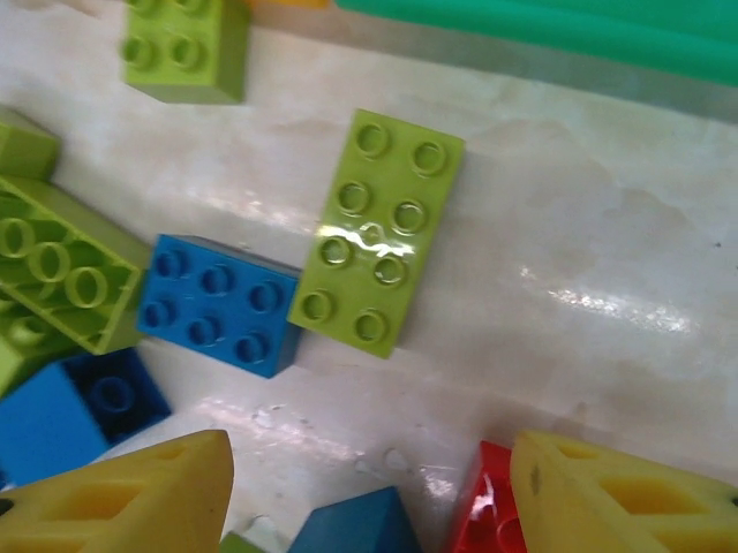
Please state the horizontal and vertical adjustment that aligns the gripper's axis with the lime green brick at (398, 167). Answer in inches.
Move 0.3 inches right and 1.8 inches up.
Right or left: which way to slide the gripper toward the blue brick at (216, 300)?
Should be left.
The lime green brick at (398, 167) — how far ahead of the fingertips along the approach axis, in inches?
Looks like 2.2 inches.
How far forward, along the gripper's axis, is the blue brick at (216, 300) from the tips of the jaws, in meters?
Estimated 0.051 meters.
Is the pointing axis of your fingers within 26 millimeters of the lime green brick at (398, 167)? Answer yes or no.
no
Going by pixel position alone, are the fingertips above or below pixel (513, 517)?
In the image, the fingertips are above pixel (513, 517).
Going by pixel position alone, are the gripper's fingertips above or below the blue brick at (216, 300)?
In the camera image, the gripper's fingertips are below the blue brick at (216, 300).
